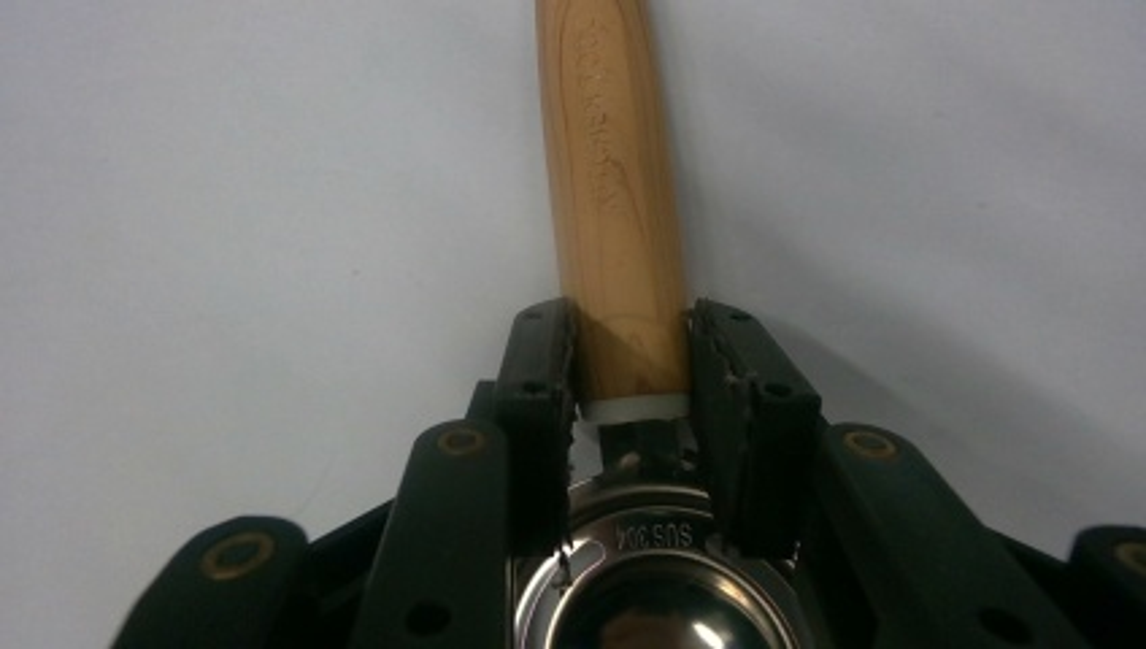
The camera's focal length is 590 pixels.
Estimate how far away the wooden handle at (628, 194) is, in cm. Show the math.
Real size ≈ 2.0 cm
Opposite edges: (553, 203), (671, 190)
Apparent size = √((671 - 553)² + (203 - 190)²) = 119 px
Depth = focal length × real size / apparent size = 590 × 2.0 / 119 = 9.9 cm
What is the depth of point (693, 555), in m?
0.083
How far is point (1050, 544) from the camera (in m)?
0.110
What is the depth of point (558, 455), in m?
0.076
